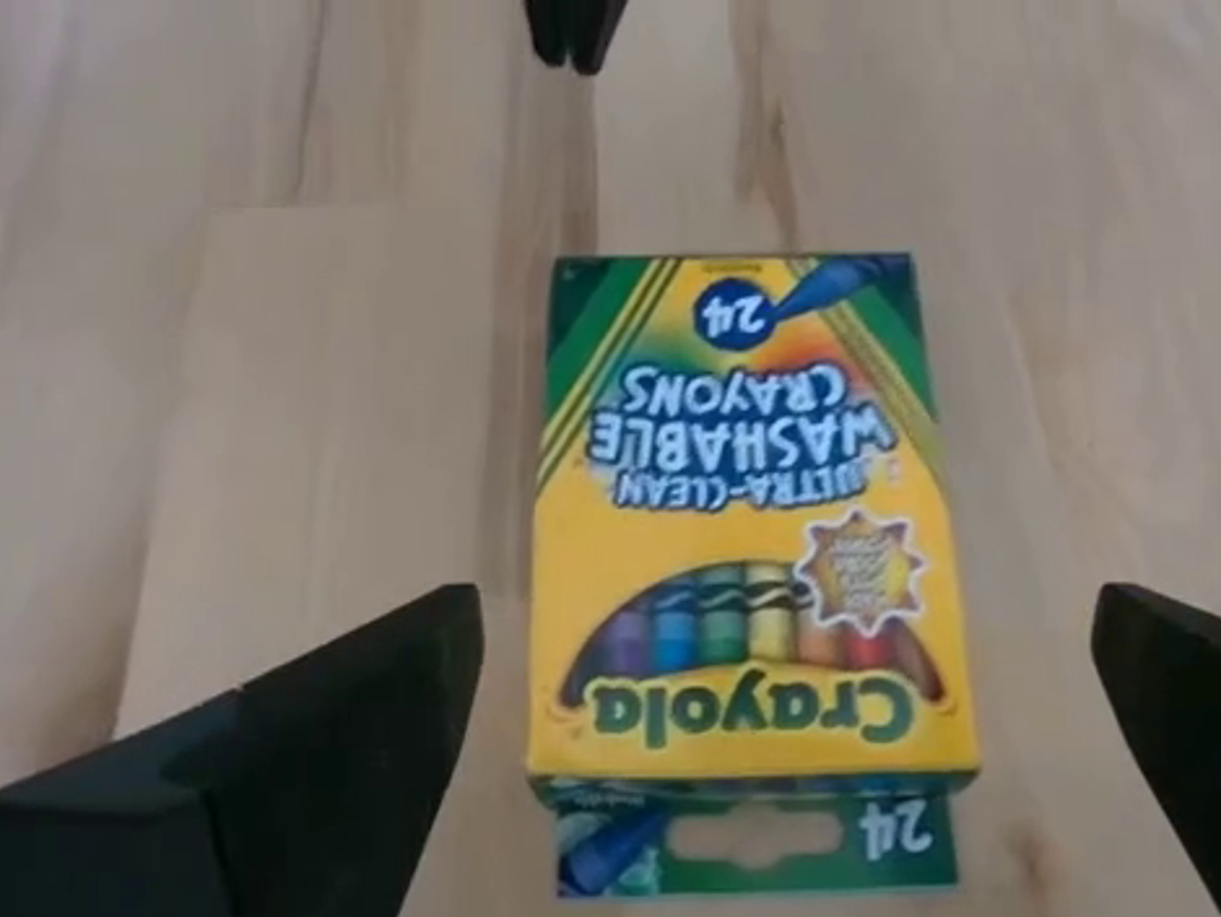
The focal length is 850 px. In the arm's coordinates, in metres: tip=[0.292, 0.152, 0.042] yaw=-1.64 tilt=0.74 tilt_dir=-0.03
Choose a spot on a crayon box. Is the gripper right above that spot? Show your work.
Crayon box: pixel (749, 653)
Going straight down, the gripper lands at: (777, 653)
Offset right in the image ≈ -0.004 m
Offset up in the image ≈ 0.000 m
Image right, in the arm's axes = (cos(yaw), sin(yaw)) = (cos(-1.64), sin(-1.64)) = (-0.069, -0.998)
Image up, in the arm's axes = (-sin(yaw), cos(yaw)) = (0.998, -0.069)
Move = offset right × image right + offset up × image up = -0.004 × (-0.069, -0.998) + 0.000 × (0.998, -0.069) = (0.000, 0.004) m
New position = tip + move = (0.292, 0.152) + (0.000, 0.004) = (0.292, 0.156) m
Distance to move = √(0.000² + 0.004²) = 0.004 m
Lined up (within 0.02 m)? 0.004 < 0.02, so yes
